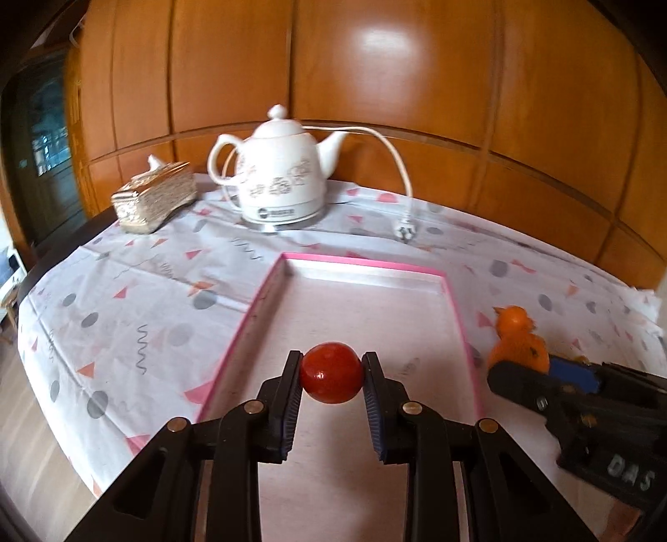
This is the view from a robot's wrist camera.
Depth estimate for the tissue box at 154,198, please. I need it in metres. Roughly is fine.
0.38 m.
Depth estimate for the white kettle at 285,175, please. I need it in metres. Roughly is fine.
0.33 m.
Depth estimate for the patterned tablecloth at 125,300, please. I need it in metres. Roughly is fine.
0.26 m.
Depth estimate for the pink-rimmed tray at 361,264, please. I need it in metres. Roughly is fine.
0.28 m.
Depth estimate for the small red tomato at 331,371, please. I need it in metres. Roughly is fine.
0.10 m.
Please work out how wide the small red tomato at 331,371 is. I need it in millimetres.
27 mm.
